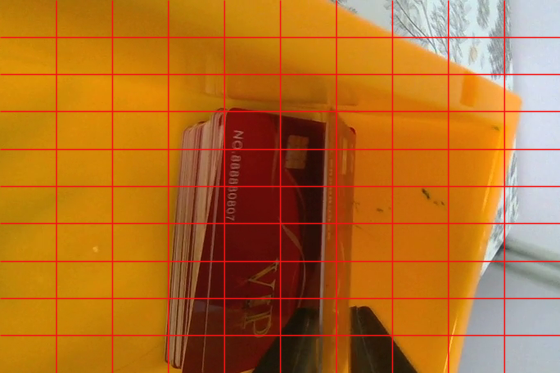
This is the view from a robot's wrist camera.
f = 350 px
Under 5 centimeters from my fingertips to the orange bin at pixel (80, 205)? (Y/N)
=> N
